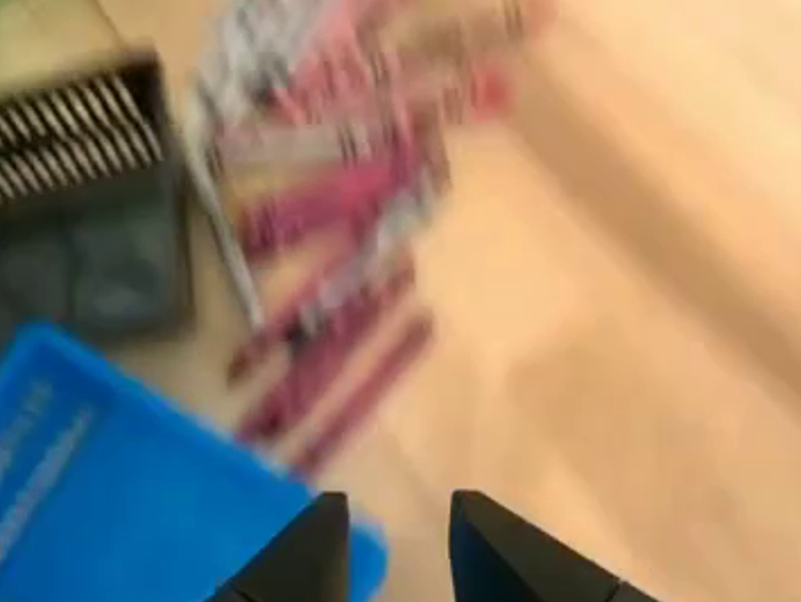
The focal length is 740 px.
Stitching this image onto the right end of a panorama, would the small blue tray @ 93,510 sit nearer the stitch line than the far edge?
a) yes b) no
a)
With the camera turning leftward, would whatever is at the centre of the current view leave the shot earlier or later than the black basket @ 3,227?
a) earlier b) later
a)
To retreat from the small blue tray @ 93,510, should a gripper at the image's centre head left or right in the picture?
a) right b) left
a)
